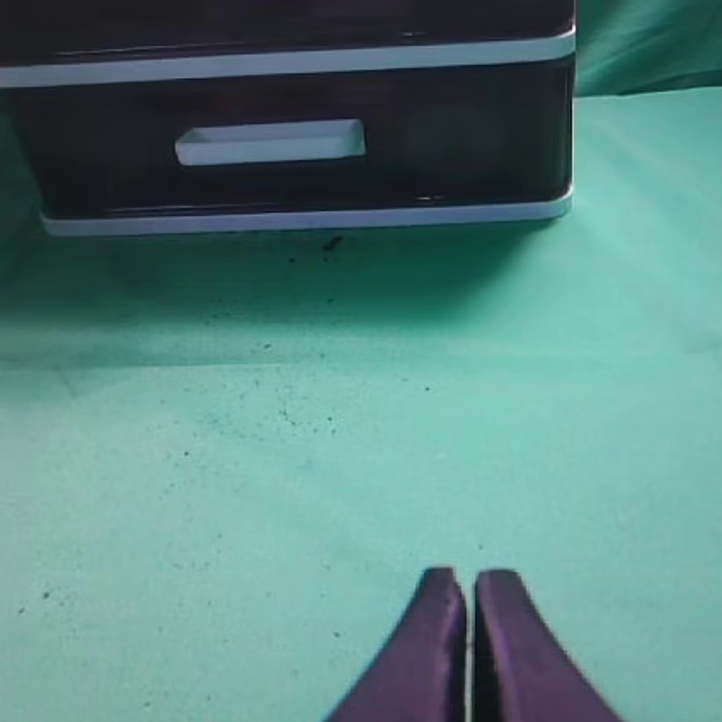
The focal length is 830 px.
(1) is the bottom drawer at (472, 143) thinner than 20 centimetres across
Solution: Yes
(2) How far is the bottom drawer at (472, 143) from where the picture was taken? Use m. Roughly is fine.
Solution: Approximately 0.47 metres.
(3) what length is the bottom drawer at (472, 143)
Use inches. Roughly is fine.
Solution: Around 13 inches long.
